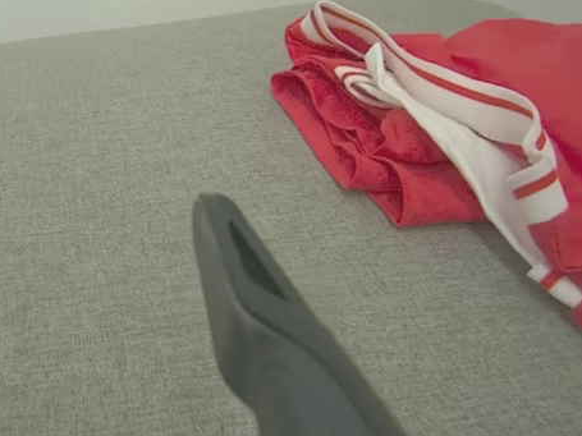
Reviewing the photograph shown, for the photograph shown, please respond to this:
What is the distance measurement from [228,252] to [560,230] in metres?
0.165

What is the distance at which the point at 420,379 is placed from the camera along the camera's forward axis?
0.702 ft

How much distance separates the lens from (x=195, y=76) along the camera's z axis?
35.7cm

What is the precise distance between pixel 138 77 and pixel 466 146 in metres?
0.177

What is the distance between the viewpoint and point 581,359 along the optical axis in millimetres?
229

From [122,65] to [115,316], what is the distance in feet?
0.672

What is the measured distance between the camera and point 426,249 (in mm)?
257

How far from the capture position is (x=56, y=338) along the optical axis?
0.202 meters

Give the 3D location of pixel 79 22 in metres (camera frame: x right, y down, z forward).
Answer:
(-0.196, -0.190, 0.577)

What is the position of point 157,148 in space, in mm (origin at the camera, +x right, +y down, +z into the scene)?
(-60, -32, 291)

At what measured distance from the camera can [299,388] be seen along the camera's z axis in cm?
8.0

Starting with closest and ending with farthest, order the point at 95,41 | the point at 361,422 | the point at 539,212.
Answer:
the point at 361,422, the point at 539,212, the point at 95,41

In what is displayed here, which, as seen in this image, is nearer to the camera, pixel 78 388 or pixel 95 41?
pixel 78 388

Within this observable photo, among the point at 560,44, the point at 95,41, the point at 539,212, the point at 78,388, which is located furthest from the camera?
the point at 95,41

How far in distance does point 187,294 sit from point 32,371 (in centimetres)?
6.0

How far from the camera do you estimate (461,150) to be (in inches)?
10.69

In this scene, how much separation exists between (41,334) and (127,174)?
9.4cm

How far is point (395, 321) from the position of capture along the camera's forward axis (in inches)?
9.01

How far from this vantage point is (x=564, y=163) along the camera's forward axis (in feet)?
0.870

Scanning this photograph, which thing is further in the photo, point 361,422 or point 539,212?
point 539,212

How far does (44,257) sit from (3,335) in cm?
3.9

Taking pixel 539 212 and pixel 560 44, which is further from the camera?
pixel 560 44

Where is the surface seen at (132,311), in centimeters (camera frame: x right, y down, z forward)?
(-5.3, 3.3, 21.5)
